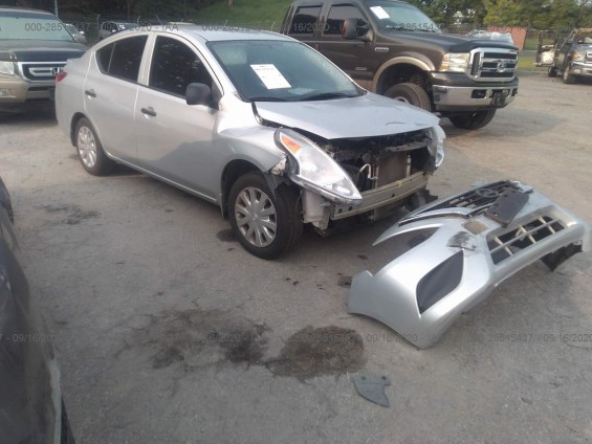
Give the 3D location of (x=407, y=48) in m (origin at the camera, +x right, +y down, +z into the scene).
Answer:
(1.76, -2.75, 7.70)

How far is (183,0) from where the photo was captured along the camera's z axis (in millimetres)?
39175

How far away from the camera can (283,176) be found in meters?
3.52

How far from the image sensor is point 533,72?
73.8ft

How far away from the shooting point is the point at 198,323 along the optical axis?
10.4ft

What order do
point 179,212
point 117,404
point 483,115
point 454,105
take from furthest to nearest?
point 483,115 → point 454,105 → point 179,212 → point 117,404

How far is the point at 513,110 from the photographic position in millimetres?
11793

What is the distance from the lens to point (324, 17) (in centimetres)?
874

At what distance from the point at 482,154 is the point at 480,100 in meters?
0.90

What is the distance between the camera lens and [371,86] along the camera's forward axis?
8302 mm

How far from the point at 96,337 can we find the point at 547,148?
7649 millimetres

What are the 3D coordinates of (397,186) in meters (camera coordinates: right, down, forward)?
(0.83, -0.29, 4.01)

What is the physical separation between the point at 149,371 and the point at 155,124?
2568 millimetres

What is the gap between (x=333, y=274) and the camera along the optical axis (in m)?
3.83

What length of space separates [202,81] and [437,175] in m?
3.46

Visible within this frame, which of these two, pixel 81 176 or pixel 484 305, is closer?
pixel 484 305

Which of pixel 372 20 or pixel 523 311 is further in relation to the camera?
pixel 372 20

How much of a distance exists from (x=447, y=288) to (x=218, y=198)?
6.93ft

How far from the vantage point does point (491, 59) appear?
774 centimetres

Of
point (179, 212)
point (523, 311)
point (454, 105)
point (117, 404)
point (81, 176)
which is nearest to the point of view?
point (117, 404)

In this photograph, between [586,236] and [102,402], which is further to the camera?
[586,236]

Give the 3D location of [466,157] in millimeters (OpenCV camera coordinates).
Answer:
(2553, -966, 7338)

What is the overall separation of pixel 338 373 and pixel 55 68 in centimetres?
749
